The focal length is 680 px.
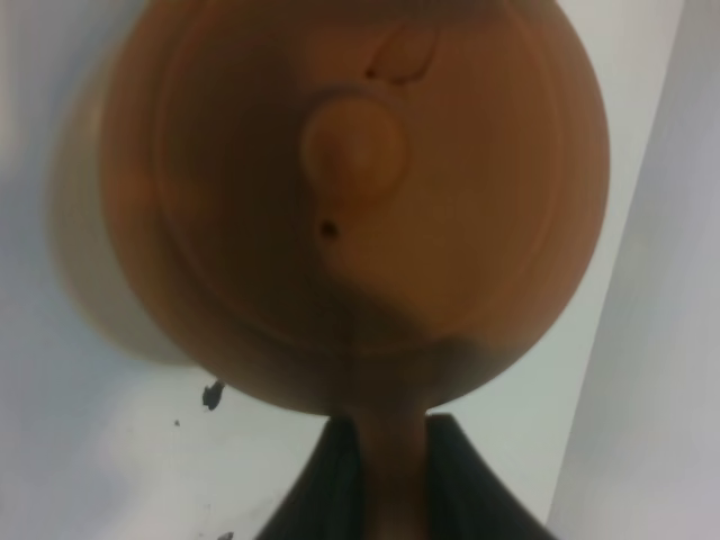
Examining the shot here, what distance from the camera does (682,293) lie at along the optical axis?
16.83 inches

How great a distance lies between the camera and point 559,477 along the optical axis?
1.585ft

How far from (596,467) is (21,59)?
454 millimetres

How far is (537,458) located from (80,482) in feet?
1.03

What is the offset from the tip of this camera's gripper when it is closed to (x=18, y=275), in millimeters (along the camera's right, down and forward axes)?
(-84, -29, 45)

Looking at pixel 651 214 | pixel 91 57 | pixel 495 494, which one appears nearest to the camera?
pixel 495 494

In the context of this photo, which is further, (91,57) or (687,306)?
(687,306)

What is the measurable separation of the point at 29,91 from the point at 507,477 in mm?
354

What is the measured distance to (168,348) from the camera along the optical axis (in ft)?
0.67

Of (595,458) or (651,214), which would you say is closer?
(651,214)

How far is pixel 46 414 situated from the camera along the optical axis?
7.28 inches

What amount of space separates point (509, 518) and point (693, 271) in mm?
388

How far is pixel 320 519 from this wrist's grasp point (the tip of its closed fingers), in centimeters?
3.7

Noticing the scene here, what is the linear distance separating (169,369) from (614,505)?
400 mm

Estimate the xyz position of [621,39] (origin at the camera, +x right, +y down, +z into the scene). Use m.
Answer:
(0.115, -0.103, 0.307)

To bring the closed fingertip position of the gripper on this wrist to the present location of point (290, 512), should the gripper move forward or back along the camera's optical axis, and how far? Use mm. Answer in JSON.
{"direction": "back", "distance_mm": 34}

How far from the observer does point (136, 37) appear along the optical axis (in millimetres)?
153

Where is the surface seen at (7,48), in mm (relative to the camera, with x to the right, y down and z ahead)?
(-74, -47, 144)

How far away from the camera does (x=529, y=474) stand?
44.4 cm

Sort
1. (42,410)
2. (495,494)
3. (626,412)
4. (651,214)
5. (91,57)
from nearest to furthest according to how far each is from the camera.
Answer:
(495,494) < (91,57) < (42,410) < (651,214) < (626,412)

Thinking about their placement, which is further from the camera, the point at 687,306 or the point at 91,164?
the point at 687,306

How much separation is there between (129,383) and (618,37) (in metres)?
0.25

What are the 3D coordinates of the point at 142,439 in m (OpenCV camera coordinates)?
(-0.067, 0.051, 0.211)

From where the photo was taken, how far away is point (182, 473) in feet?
0.75

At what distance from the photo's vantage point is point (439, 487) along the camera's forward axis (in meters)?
0.09

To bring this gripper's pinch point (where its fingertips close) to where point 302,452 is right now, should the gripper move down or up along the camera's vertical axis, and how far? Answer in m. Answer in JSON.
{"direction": "down", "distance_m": 0.041}

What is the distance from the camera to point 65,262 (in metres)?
0.17
